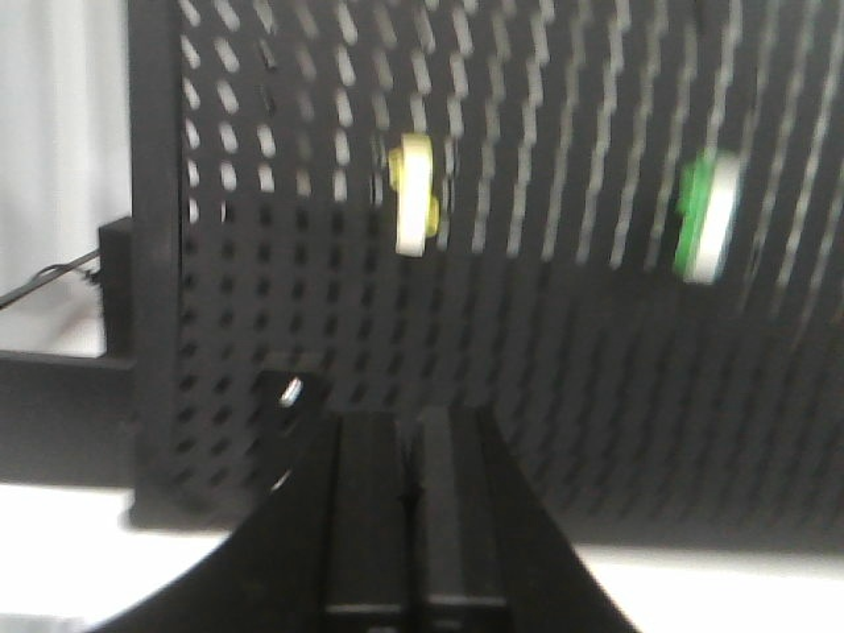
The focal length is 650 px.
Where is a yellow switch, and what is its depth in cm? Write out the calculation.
Pixel: (416, 195)
Endpoints: (409, 132), (419, 256)
Size in the image = sqrt((419 - 409)^2 + (256 - 132)^2) = 124 px
Real size: about 5.4 cm
Distance = focal length * real size / size in the image = 650 * 5.4 / 124 = 28.3 cm
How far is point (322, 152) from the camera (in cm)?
28.5
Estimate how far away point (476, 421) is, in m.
0.11
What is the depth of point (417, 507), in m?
0.09
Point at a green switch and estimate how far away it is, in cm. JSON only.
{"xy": [700, 219], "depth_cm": 28.7}
